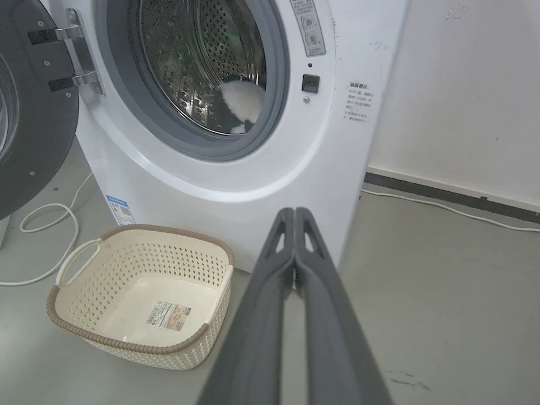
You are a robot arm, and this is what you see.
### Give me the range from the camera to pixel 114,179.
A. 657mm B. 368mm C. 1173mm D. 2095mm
A

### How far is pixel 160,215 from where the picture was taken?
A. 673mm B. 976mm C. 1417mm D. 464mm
A

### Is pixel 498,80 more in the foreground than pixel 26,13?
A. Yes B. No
B

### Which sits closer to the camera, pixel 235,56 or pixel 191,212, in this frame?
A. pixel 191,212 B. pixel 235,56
A

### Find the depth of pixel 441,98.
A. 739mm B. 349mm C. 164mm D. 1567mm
A

